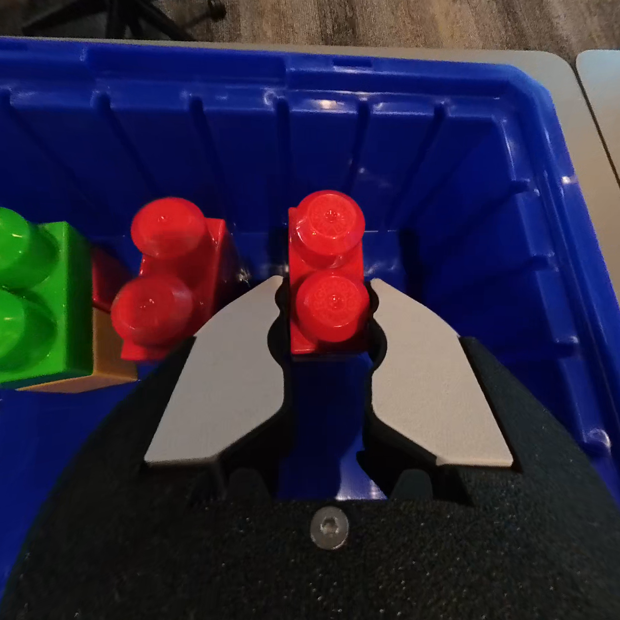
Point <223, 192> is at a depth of 167 millimetres.
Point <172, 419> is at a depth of 72 millimetres.
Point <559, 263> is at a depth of 110 millimetres.
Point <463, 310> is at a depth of 160 millimetres.
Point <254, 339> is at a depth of 93 millimetres.
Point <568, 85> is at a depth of 257 millimetres.
